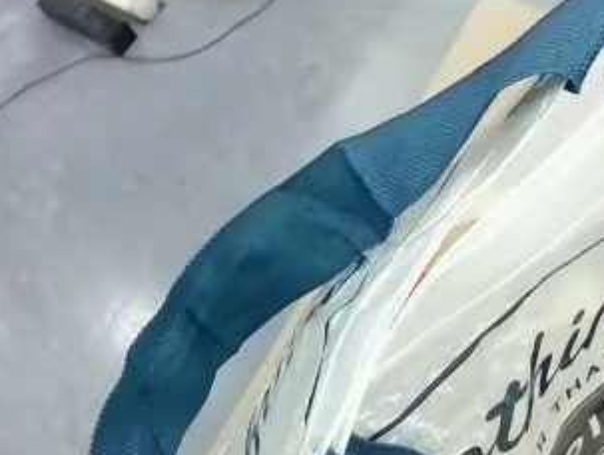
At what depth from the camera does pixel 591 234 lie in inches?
5.51

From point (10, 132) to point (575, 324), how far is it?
5.005 ft

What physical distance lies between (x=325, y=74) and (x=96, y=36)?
1.676 ft

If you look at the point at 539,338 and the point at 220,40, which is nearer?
the point at 539,338

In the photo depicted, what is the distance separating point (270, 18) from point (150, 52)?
0.857 ft

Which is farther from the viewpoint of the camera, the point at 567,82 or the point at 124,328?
the point at 124,328

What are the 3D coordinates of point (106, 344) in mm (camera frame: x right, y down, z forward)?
(-358, 210, 1277)

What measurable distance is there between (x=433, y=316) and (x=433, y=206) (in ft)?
0.069

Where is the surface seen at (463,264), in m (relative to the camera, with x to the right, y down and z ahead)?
(0.030, 0.007, 0.134)

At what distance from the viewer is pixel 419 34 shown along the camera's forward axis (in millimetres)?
1365

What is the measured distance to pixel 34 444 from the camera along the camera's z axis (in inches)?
48.91

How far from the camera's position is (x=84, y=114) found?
57.45 inches

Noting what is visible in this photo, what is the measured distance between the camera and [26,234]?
139.0 centimetres

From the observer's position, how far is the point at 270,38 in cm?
142.7

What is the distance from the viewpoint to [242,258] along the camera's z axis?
0.133m

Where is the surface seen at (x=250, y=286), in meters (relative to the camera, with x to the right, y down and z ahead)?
(-0.010, 0.011, 0.134)

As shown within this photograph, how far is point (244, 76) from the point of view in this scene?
4.622 ft

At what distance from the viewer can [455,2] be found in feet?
4.509

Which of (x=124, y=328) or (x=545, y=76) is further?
(x=124, y=328)

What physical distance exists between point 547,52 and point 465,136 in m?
0.022

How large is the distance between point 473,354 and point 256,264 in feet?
0.159
